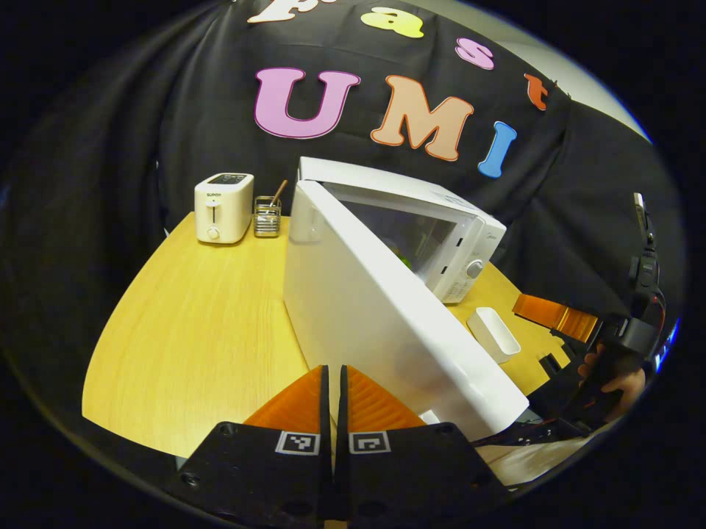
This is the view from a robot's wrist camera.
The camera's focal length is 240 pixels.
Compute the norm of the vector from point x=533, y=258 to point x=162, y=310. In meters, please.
1.388 m.
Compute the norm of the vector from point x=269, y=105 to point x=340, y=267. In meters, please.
0.692 m.
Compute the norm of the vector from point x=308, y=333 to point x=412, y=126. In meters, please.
0.733 m.
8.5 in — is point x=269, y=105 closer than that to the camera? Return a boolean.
False
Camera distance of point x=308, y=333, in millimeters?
278 mm.
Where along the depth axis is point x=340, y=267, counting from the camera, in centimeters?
18.6 cm.
